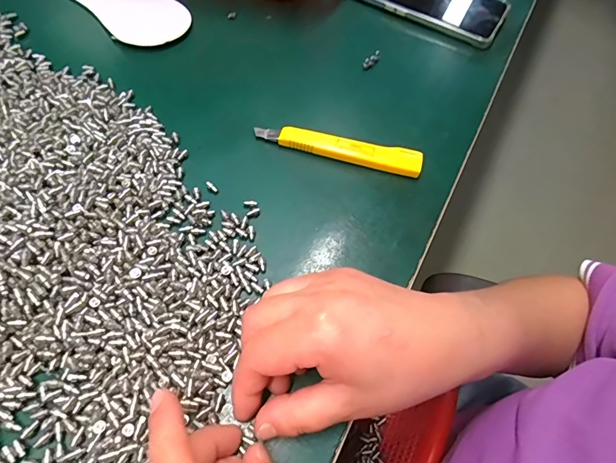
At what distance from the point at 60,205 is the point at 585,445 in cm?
33.3

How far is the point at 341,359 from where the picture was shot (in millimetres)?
186

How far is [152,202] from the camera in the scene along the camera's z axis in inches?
11.06

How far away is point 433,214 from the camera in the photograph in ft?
0.975

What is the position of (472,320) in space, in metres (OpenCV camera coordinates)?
(0.090, 0.049, 0.216)

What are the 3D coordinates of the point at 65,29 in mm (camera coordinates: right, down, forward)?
(-229, -190, 372)

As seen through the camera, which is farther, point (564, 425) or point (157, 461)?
point (564, 425)

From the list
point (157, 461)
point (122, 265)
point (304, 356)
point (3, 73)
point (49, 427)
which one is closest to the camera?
point (157, 461)

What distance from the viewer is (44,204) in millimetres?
257

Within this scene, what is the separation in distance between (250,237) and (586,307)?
252 millimetres

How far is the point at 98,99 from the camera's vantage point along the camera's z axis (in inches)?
12.80

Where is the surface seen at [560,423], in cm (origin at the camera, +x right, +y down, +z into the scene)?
(13.7, 10.4, 21.4)

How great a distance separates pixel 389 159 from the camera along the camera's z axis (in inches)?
12.24

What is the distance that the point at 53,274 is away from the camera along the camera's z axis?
9.40 inches

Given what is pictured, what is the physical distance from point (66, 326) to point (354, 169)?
0.730ft

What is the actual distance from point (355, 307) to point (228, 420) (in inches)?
3.96

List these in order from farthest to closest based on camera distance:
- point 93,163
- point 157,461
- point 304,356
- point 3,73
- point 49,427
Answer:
point 3,73
point 93,163
point 49,427
point 304,356
point 157,461

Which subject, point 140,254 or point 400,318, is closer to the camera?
point 400,318

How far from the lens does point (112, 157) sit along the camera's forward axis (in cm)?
29.2

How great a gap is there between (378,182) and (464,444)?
0.613ft

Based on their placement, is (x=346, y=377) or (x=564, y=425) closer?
(x=346, y=377)

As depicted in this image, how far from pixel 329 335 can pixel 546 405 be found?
14.2 centimetres

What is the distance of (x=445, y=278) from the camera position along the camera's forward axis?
1.450 ft
